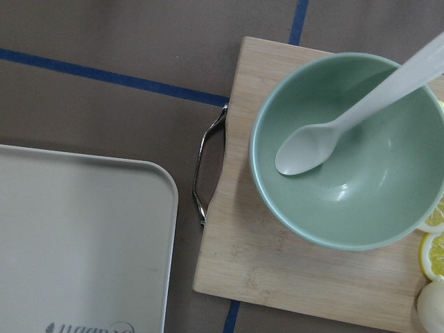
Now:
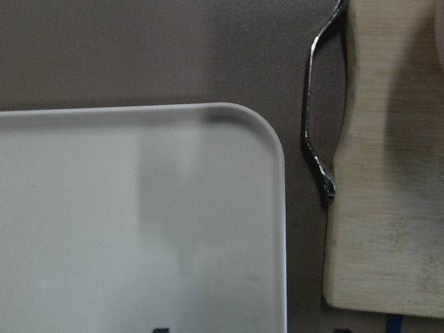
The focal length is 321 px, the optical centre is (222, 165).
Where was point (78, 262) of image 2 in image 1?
[39, 247]
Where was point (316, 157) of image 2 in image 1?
[198, 201]
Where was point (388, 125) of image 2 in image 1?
[238, 189]
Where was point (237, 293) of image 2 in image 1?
[141, 279]
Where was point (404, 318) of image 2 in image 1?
[240, 304]
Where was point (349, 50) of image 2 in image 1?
[225, 141]
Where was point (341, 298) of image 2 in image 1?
[200, 286]
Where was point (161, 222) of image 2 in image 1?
[99, 228]
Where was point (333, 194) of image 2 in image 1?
[203, 224]
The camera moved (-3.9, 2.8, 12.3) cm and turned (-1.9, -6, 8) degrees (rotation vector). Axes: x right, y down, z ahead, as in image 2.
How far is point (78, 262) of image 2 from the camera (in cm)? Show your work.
In image 1: (39, 247)
Lens distortion: small
Without the rotation = (39, 247) rotated by (1.9, 6, -8) degrees = (94, 253)
Parallax in x = 94 − 78 = 16 px
Pixels from centre = 94 − 222 = -128 px
Depth = (focal length × move right − pixels from centre × move ahead) ÷ parallax = (321 × (-3.9) − (-128) × 12.3) ÷ 16 = (-1251.9 − (-1574.4)) ÷ 16 = 322.5 ÷ 16 = 20.2 cm
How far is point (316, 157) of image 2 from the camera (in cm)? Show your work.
In image 1: (198, 201)
Lens distortion: small
Without the rotation = (198, 201) rotated by (1.9, 6, -8) degrees = (236, 191)
Parallax in x = 236 − 316 = -80 px
Pixels from centre = 236 − 222 = 14 px
Depth = (focal length × move right − pixels from centre × move ahead) ÷ parallax = (321 × (-3.9) − 14 × 12.3) ÷ (-80) = (-1251.9 − 172.2) ÷ (-80) = -1424.1 ÷ (-80) = 17.8 cm
